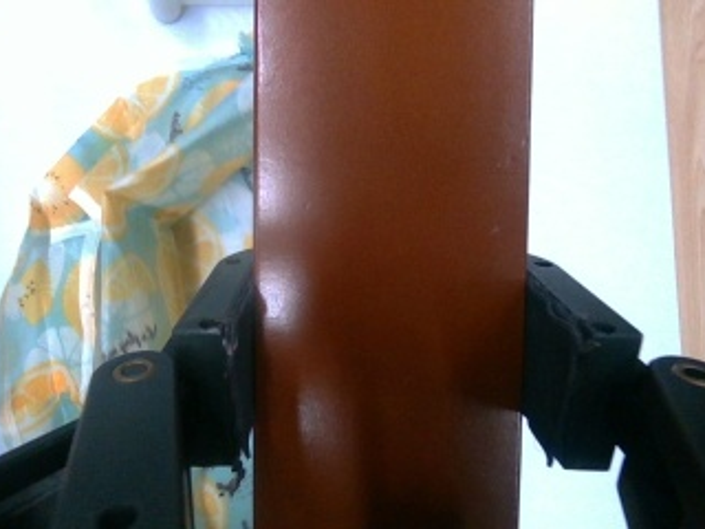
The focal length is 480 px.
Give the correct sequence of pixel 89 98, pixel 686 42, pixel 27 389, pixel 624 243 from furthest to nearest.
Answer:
pixel 686 42, pixel 624 243, pixel 89 98, pixel 27 389

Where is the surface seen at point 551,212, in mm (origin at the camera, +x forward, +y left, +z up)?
(326, -133, 35)

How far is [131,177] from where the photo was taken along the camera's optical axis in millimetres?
177

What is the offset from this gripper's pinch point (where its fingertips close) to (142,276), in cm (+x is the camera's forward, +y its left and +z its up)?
(8.4, 9.2, 0.1)

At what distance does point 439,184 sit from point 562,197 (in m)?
0.28

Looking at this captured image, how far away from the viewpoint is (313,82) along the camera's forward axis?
8.1cm

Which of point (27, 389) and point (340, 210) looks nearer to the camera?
point (340, 210)

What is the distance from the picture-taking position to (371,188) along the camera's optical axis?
0.08m

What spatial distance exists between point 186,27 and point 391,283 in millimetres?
240

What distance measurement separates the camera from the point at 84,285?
0.23m

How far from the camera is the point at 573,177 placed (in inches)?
12.98

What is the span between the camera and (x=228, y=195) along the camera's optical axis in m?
0.26

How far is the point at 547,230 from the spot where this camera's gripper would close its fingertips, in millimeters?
248

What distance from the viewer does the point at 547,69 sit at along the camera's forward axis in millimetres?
322

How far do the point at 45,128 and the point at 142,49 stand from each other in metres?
0.07

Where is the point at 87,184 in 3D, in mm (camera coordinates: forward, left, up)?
(227, 129, 39)

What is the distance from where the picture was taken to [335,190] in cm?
8.1

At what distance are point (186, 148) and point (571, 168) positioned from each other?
0.26 m

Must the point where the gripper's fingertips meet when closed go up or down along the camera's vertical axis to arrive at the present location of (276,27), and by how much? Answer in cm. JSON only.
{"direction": "up", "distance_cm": 4.6}

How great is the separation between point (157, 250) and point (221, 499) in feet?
0.46

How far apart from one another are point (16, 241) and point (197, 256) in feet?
0.29

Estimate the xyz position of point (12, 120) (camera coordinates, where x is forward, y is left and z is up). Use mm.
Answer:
(234, 172, 73)

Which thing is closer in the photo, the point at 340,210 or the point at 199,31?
the point at 340,210

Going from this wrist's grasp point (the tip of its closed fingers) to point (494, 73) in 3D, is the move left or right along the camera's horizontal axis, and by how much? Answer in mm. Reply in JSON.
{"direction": "right", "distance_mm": 20}

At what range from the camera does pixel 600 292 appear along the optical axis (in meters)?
0.34

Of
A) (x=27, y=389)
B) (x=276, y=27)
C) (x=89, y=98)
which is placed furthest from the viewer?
(x=89, y=98)

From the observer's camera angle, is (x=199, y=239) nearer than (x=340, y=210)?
No
